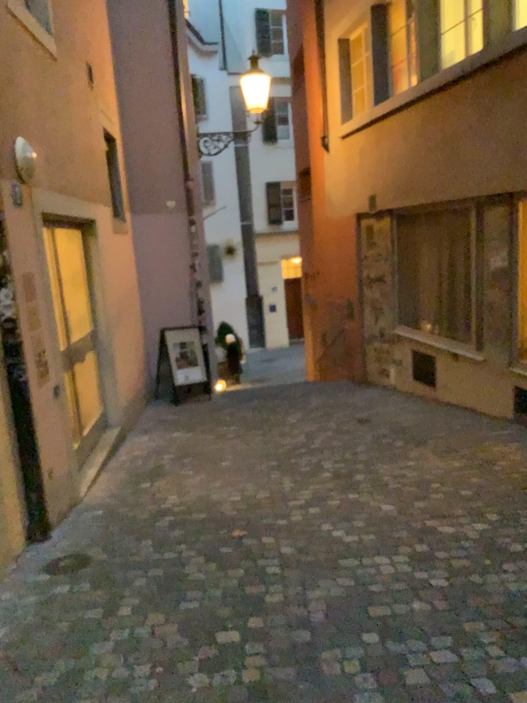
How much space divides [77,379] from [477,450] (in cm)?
333

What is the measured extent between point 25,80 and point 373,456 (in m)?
3.88

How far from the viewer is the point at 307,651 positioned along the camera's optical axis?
7.48ft

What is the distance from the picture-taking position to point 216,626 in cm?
249

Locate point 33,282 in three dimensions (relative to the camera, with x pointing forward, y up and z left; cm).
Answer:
(387, 40, 151)

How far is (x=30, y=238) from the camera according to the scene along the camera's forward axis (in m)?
3.88

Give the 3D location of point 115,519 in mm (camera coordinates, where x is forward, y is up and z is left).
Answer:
(3918, -1169, 981)

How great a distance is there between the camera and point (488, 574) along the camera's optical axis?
2.83m

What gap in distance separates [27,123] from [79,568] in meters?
2.96

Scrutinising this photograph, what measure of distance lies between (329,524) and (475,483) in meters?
1.17

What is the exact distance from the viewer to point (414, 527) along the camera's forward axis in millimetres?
3438

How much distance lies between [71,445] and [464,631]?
3165 mm

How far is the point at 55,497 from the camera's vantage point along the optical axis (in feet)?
13.1

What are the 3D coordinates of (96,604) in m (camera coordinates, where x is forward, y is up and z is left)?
(2.75, -1.22, 0.78)

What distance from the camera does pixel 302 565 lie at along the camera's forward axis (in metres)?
3.04

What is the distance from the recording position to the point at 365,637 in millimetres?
2352

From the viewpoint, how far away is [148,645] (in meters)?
2.38

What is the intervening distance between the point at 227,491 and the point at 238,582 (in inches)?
58.3
